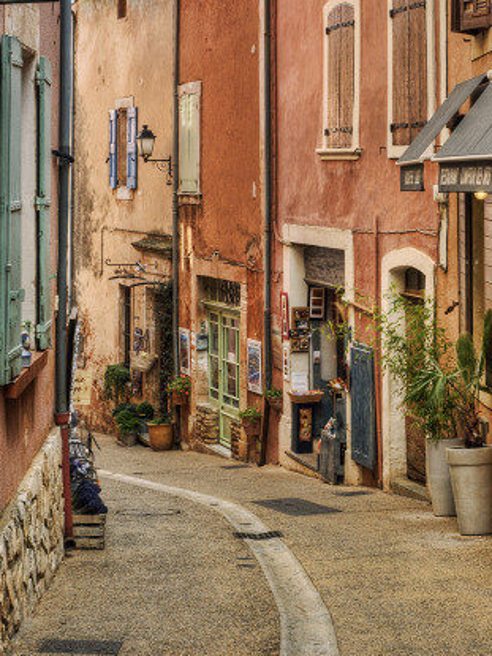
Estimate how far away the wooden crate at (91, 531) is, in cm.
1011.7
